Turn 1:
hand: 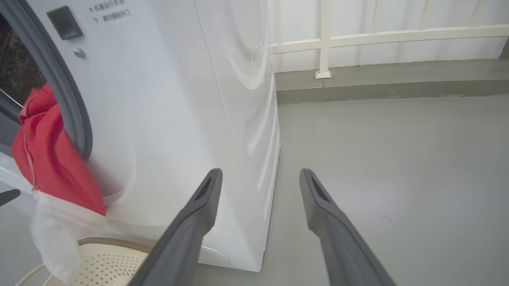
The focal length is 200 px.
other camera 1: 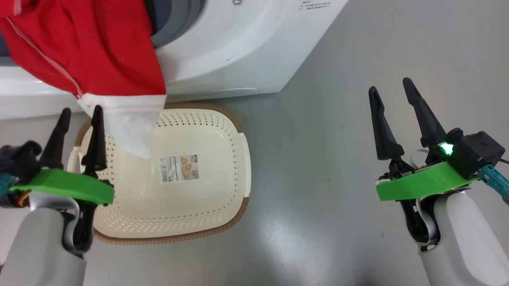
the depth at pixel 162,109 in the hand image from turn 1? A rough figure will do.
About 16 cm
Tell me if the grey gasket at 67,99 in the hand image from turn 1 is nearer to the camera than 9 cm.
Nope
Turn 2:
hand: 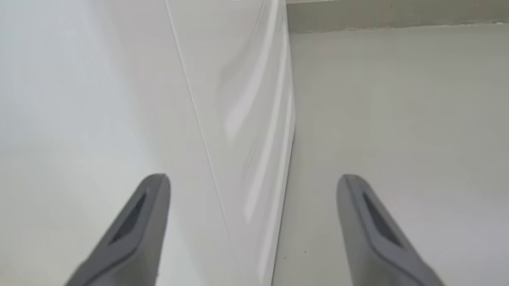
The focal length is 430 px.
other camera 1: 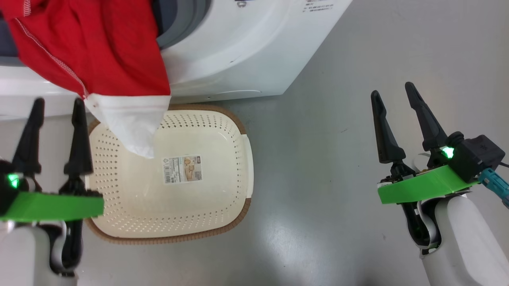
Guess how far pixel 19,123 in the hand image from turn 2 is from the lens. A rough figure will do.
About 19 cm
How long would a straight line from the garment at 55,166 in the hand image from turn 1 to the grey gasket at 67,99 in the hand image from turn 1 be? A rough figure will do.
About 13 cm
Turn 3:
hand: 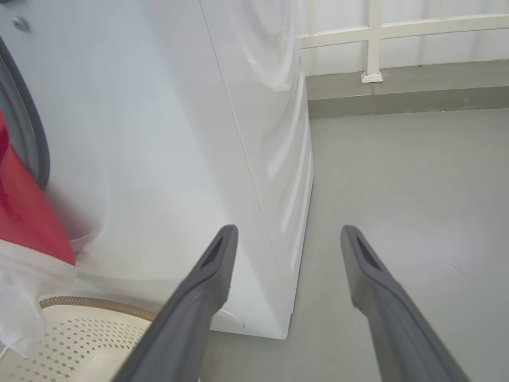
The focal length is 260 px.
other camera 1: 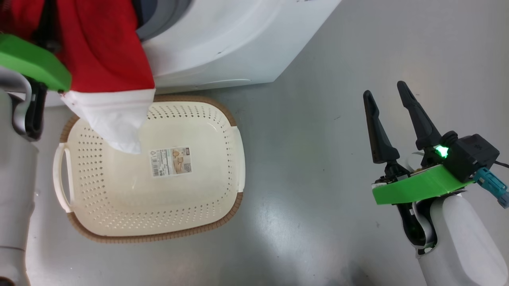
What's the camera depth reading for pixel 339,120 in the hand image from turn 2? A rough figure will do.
About 71 cm
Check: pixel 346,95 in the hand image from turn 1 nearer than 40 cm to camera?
Nope
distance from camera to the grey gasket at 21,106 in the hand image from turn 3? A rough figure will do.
About 20 cm
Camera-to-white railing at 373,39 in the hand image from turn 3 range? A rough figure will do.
About 79 cm
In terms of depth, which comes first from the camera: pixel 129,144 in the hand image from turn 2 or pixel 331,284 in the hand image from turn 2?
Pixel 129,144 in the hand image from turn 2
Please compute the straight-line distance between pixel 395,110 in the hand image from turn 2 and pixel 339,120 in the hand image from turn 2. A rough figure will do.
About 10 cm
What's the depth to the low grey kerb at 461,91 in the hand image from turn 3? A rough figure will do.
About 72 cm
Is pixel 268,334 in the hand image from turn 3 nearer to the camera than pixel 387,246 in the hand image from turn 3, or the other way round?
Pixel 268,334 in the hand image from turn 3
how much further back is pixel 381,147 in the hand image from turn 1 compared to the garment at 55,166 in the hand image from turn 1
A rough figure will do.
About 38 cm
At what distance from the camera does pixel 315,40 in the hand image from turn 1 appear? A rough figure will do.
About 85 cm
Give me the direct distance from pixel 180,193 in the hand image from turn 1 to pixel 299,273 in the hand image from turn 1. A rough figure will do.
About 32 cm
